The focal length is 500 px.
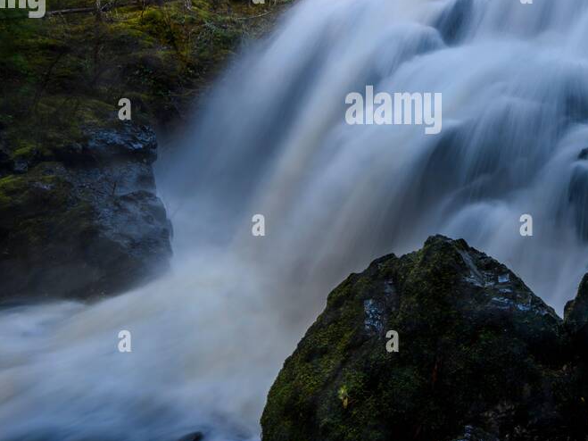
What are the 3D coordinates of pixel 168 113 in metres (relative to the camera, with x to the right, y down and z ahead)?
(-2.49, -2.27, 10.82)

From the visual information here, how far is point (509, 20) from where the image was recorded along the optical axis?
33.8 feet

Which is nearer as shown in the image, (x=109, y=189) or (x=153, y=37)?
(x=109, y=189)

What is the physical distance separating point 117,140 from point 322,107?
402 cm

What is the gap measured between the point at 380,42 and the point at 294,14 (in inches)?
147

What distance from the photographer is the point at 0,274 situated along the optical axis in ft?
22.7

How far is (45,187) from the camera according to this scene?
7382mm

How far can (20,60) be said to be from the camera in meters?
7.75

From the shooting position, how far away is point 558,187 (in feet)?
20.8

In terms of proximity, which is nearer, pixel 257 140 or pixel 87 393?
pixel 87 393

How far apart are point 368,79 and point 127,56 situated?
484 cm

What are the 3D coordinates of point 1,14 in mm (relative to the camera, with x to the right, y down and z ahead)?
(-3560, -2622, 6791)

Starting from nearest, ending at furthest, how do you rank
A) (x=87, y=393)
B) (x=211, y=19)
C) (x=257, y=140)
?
(x=87, y=393), (x=257, y=140), (x=211, y=19)

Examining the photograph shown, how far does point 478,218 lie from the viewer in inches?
265

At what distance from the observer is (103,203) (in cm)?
757

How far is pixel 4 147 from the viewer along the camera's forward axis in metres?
7.81

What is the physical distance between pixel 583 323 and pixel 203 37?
11077 mm

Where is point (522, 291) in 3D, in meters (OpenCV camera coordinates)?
(1.52, 0.47, 3.18)

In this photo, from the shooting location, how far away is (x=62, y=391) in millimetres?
5302

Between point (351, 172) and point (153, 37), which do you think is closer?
point (351, 172)

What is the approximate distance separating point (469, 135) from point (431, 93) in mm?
1765

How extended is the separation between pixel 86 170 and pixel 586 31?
9.46m

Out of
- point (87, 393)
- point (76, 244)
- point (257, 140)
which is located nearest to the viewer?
point (87, 393)
